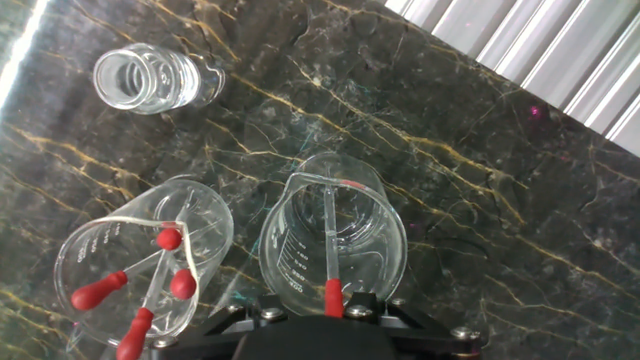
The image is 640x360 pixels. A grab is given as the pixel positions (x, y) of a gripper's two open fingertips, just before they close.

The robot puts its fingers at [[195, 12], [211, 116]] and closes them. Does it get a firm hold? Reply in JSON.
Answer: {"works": false, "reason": "misses"}

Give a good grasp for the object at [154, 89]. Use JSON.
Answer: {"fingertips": [[145, 26], [154, 129]]}

